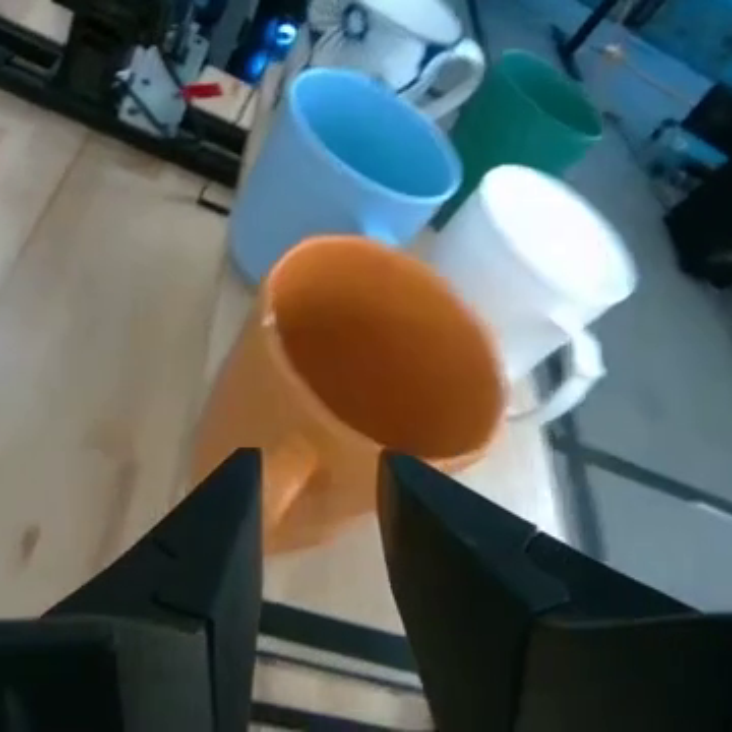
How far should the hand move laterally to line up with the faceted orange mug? Roughly 2.3 cm right.
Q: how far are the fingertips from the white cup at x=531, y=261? My estimate: 21.2 cm.
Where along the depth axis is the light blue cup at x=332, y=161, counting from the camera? That's 26.2 cm.
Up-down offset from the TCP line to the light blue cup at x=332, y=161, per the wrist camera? About 3.8 cm up.
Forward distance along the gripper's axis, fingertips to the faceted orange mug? 14.1 cm ahead.
